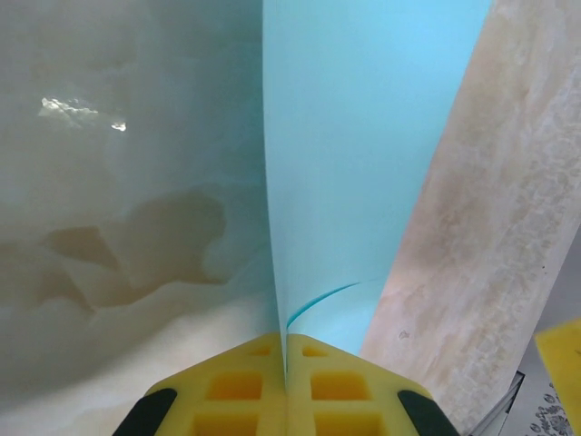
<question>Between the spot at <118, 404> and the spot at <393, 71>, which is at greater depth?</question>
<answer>spot at <393, 71></answer>
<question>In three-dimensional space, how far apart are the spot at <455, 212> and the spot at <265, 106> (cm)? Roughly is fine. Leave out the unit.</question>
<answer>14</answer>
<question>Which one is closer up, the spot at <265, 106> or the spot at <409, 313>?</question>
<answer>spot at <265, 106></answer>
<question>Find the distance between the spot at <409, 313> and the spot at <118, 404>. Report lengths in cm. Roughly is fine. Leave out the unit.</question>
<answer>15</answer>
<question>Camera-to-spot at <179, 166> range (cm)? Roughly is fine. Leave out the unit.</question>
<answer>8</answer>
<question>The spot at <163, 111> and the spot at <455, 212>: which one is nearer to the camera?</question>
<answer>spot at <163, 111></answer>
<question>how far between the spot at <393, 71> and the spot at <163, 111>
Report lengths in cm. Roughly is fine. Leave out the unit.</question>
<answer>8</answer>
